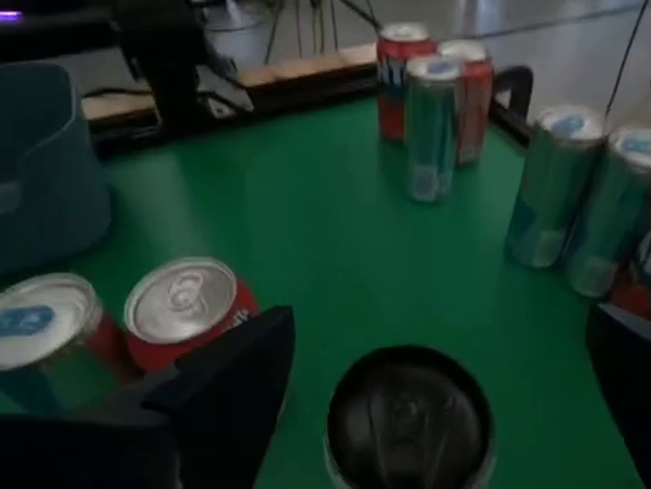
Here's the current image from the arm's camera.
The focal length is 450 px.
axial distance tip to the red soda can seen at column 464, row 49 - 39cm
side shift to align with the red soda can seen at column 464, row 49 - right 6cm
